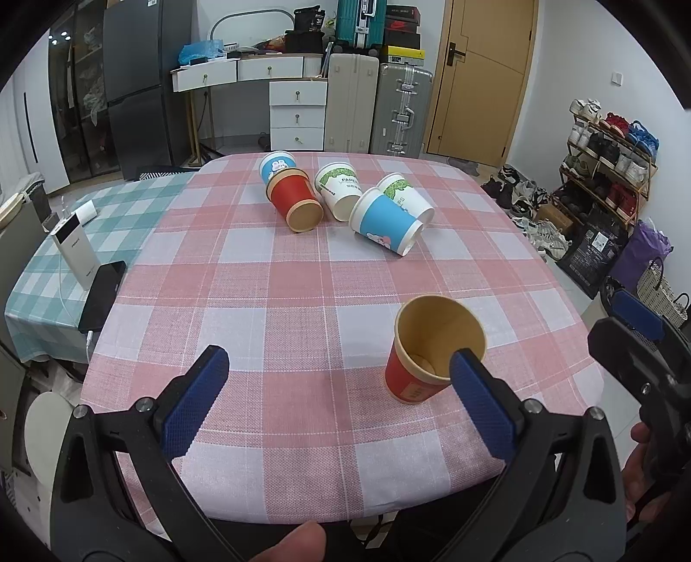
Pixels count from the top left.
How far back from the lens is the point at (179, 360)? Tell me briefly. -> Estimated at 0.224 m.
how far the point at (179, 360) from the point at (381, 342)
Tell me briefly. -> I get 0.210 m.
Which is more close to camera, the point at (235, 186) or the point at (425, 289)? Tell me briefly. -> The point at (425, 289), I think.
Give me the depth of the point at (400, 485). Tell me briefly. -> Close to 0.162 m.
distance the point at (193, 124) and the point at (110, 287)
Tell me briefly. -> I'd say 1.680 m.
